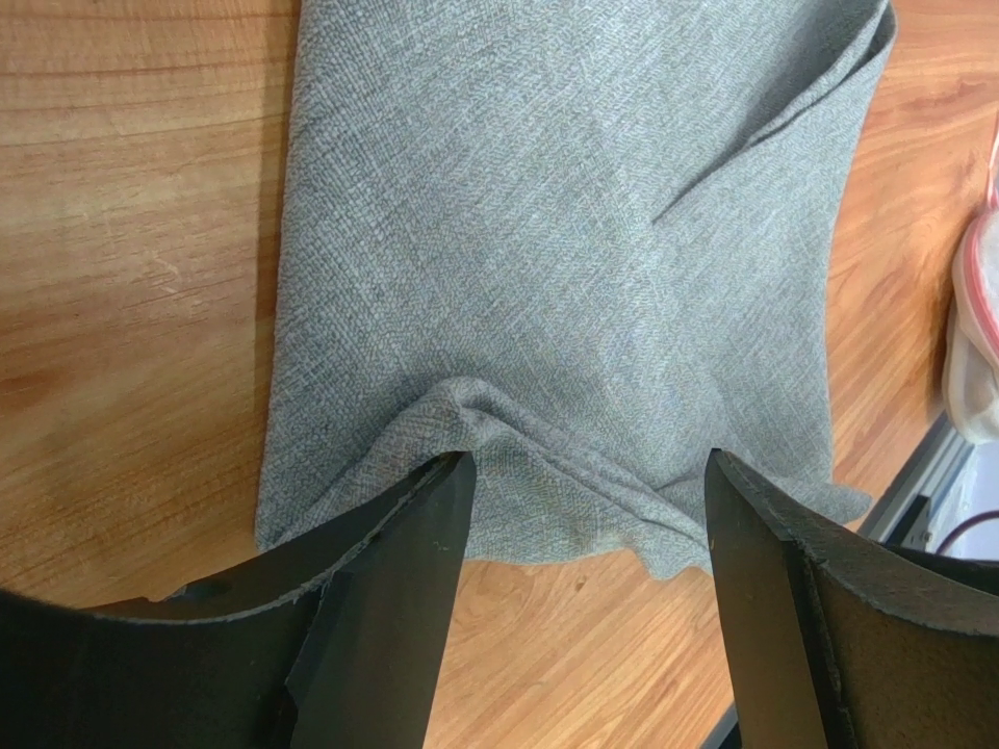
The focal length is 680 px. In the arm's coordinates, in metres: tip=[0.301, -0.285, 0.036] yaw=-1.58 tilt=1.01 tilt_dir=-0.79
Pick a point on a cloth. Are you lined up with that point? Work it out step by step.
Cloth: pixel (564, 178)
Spot straight below the gripper: (512, 444)
Gap right in the picture ≈ 0.022 m
Gap up in the picture ≈ 0.063 m
Picture right, in the arm's axes = (cos(yaw), sin(yaw)) = (cos(-1.58), sin(-1.58)) = (-0.009, -1.000)
Picture up, in the arm's axes = (-sin(yaw), cos(yaw)) = (1.000, -0.009)
Move = gap right × picture right + gap up × picture up = 0.022 × (-0.009, -1.000) + 0.063 × (1.000, -0.009) = (0.063, -0.023) m
Goal = tip + move = (0.301, -0.285) + (0.063, -0.023) = (0.364, -0.308) m
Distance to move = √(0.063² + (-0.023)²) = 0.067 m
Lined up (within 0.02 m)? 0.067 ≥ 0.02, so no
